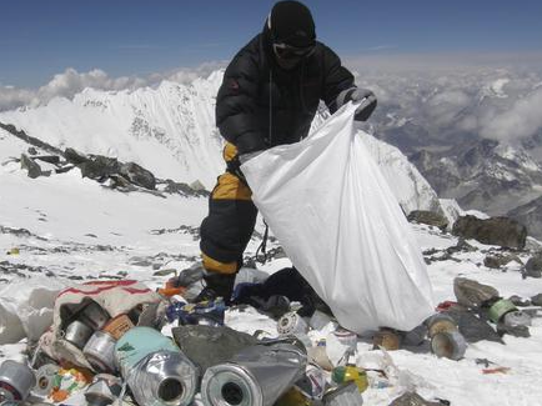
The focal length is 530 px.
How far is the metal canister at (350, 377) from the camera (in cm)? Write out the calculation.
Opposite edges: (332, 370), (368, 383)
Actual size: about 25.1 cm
Apparent size = sqrt((368 - 332)^2 + (383 - 370)^2) = 38 px
Depth = focal length * actual size / apparent size = 530 * 25.1 / 38 = 350.1 cm
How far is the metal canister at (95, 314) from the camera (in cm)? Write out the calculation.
Opposite edges: (85, 301), (108, 321)
Actual size: about 23.4 cm
Apparent size = sqrt((108 - 85)^2 + (321 - 301)^2) = 30 px
Depth = focal length * actual size / apparent size = 530 * 23.4 / 30 = 413.4 cm
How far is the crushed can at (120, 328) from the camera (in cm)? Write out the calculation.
Opposite edges: (106, 333), (128, 315)
Actual size: about 20.0 cm
Apparent size = sqrt((128 - 106)^2 + (333 - 315)^2) = 28 px
Depth = focal length * actual size / apparent size = 530 * 20.0 / 28 = 378.6 cm
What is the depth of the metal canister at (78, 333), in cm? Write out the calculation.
Opposite edges: (66, 326), (88, 340)
Actual size: about 19.0 cm
Apparent size = sqrt((88 - 66)^2 + (340 - 326)^2) = 26 px
Depth = focal length * actual size / apparent size = 530 * 19.0 / 26 = 387.3 cm
